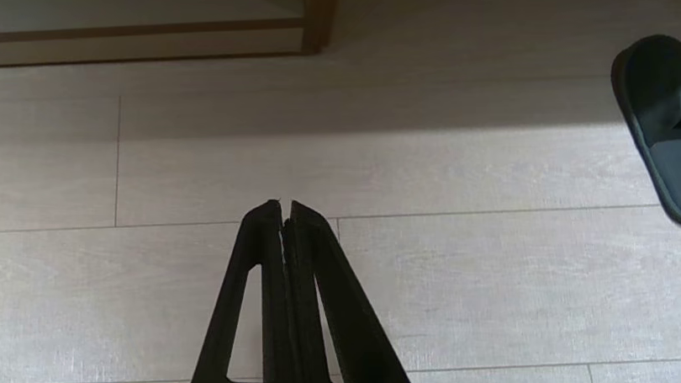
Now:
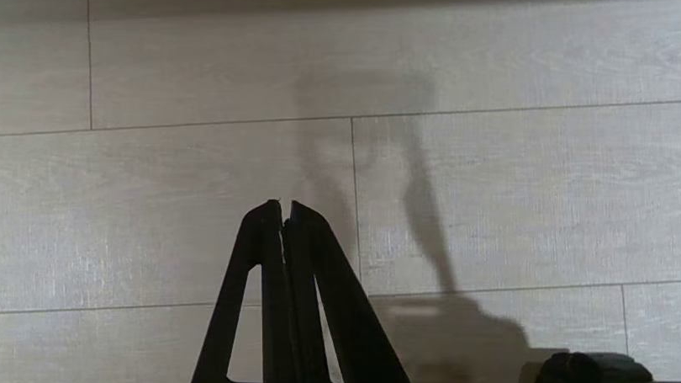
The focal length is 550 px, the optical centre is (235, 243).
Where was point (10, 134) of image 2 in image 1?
[46, 229]
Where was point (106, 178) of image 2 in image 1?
[125, 267]
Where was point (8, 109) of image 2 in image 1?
[46, 209]
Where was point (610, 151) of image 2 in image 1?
[561, 247]
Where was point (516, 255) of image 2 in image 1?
[489, 337]
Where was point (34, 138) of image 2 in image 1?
[65, 233]
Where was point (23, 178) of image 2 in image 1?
[53, 266]
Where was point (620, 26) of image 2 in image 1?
[555, 148]
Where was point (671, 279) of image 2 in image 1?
[632, 360]
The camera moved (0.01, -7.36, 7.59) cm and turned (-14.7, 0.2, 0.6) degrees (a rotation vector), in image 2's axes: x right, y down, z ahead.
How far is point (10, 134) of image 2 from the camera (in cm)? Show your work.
In image 1: (46, 229)
Lens distortion: small
Without the rotation = (46, 229) rotated by (14.7, -0.2, -0.6) degrees = (35, 86)
Disparity in y = 86 − 134 = -48 px
Pixels from centre = 86 − 243 = -157 px
Depth = (focal length × move down − pixels from centre × move ahead) ÷ disparity = (550 × (-7.36) − (-157) × 7.59) ÷ (-48) = (-4048 − (-1191.63)) ÷ (-48) = -2856.37 ÷ (-48) = 59.5 cm
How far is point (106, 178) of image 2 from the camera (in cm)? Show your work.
In image 1: (125, 267)
Lens distortion: small
Without the rotation = (125, 267) rotated by (14.7, -0.2, -0.6) degrees = (120, 125)
Disparity in y = 125 − 178 = -53 px
Pixels from centre = 125 − 243 = -118 px
Depth = (focal length × move down − pixels from centre × move ahead) ÷ disparity = (550 × (-7.36) − (-118) × 7.59) ÷ (-53) = (-4048 − (-895.62)) ÷ (-53) = -3152.38 ÷ (-53) = 59.5 cm
